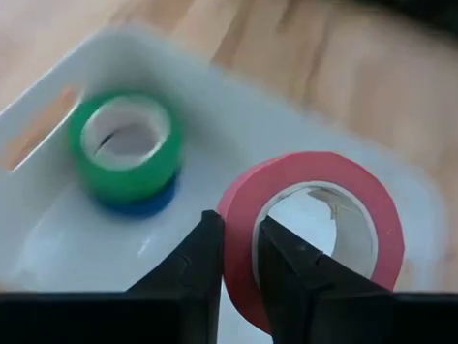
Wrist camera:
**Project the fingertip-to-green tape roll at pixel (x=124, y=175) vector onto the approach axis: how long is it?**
6.9 cm

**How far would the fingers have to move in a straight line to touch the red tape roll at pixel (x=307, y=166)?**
3.1 cm

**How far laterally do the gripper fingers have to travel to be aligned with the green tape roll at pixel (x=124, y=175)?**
left: 5.9 cm

